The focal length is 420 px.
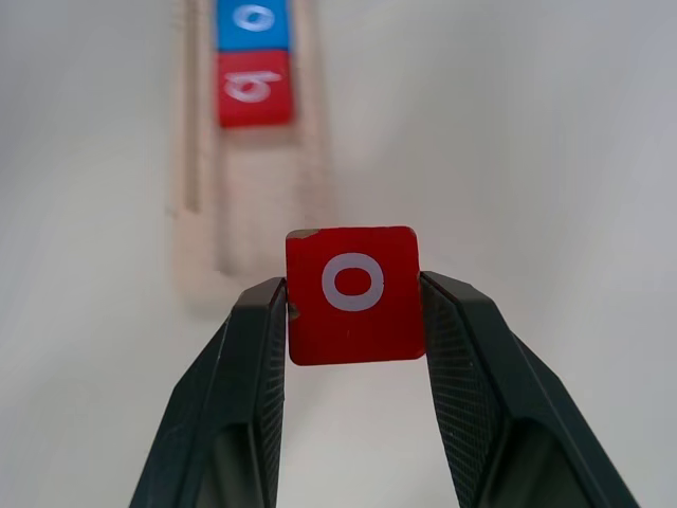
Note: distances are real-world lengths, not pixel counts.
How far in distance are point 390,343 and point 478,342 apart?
34 mm

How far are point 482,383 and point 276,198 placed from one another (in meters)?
0.12

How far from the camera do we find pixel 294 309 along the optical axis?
9.7cm

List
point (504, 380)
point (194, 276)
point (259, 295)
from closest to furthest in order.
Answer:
1. point (504, 380)
2. point (259, 295)
3. point (194, 276)

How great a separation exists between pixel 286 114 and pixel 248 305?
0.11 meters

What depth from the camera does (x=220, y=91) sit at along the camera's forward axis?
17.3 cm

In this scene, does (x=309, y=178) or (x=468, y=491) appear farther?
(x=309, y=178)

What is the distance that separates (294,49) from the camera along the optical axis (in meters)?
0.18

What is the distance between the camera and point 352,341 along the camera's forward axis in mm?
98

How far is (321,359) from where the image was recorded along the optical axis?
9.7 cm

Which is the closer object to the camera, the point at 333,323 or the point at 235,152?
the point at 333,323

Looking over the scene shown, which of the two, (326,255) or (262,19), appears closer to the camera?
(326,255)

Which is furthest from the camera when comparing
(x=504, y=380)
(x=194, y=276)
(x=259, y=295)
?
(x=194, y=276)

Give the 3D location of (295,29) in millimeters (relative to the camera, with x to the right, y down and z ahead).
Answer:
(-17, -100, 183)

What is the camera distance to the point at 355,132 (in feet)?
0.56

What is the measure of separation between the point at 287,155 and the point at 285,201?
20mm

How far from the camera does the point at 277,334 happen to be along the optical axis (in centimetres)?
8.2

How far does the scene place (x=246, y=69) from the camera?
0.17 m

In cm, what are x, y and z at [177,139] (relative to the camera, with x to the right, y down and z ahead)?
(-6.5, -4.8, 17.2)

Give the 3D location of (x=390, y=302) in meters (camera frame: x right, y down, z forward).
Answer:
(0.014, 0.011, 0.099)

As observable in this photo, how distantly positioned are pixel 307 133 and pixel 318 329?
9.9 cm

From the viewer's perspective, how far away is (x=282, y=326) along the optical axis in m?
0.09
